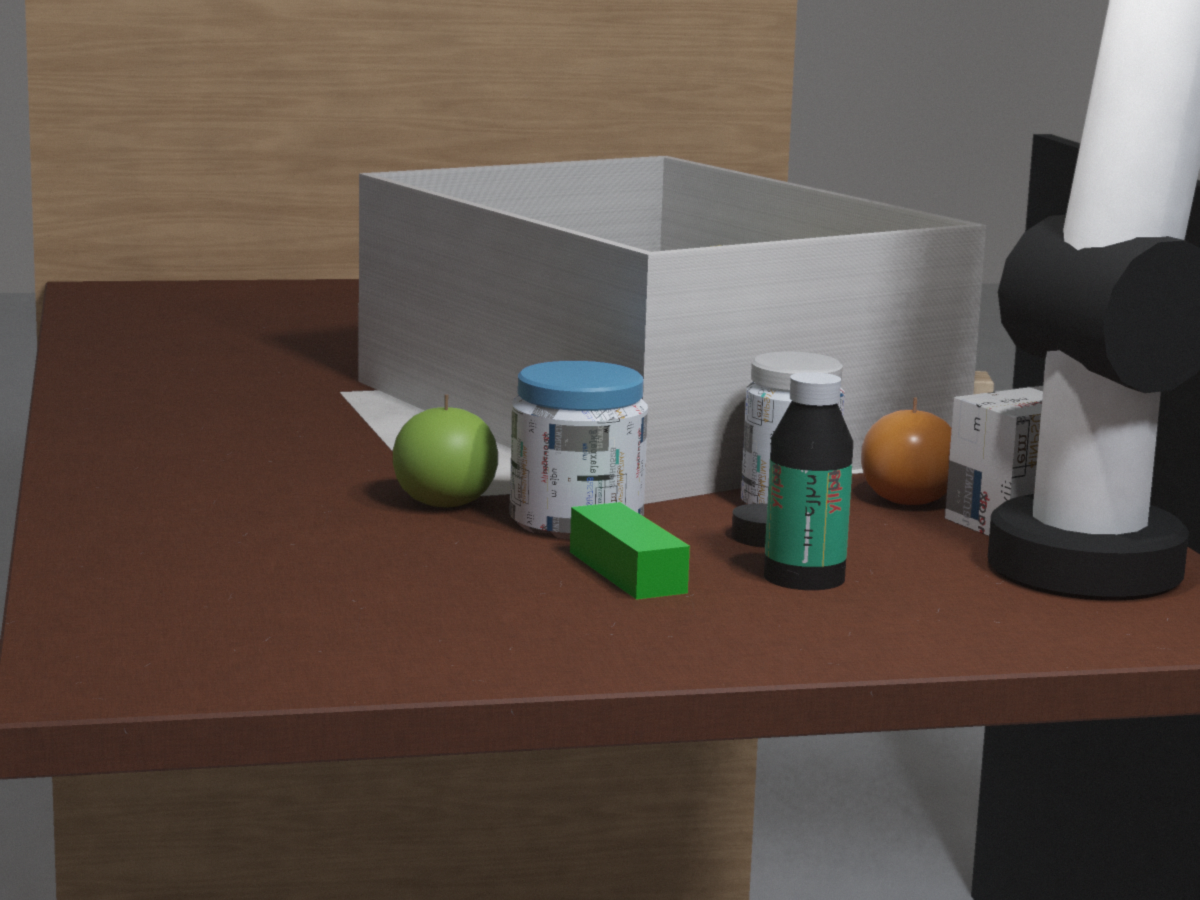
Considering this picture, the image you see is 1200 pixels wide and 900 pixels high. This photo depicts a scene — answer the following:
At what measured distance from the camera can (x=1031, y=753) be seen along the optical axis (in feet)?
7.958

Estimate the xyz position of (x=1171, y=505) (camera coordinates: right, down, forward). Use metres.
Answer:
(0.536, 0.052, 2.088)

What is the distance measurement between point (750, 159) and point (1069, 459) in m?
1.018

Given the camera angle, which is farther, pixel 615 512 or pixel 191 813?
pixel 191 813

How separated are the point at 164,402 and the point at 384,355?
17.6 centimetres

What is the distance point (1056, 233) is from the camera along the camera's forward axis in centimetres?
134.2

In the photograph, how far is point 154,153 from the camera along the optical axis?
217.1 centimetres

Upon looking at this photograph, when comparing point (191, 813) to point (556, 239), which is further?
point (191, 813)

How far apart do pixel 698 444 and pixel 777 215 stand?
1.160 feet

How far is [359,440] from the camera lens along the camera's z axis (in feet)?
5.363

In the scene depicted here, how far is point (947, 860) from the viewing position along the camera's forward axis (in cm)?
270.3

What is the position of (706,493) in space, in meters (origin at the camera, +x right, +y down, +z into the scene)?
(0.073, 0.030, 1.525)

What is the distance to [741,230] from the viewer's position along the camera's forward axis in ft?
6.051

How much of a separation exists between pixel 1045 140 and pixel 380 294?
894 millimetres

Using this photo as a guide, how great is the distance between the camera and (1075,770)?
2.314 meters

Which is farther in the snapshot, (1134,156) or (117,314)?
(117,314)

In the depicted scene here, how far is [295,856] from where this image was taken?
7.858ft
